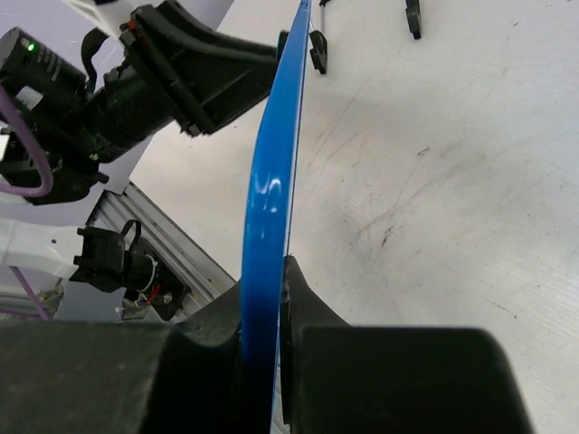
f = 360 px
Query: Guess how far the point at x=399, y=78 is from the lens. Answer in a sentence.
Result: I'd say 476 mm.
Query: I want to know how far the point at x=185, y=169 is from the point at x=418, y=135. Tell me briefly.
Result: Roughly 448 mm.
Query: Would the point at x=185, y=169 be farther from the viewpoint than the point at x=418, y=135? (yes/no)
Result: yes
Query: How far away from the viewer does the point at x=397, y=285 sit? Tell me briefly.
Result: About 389 mm from the camera.
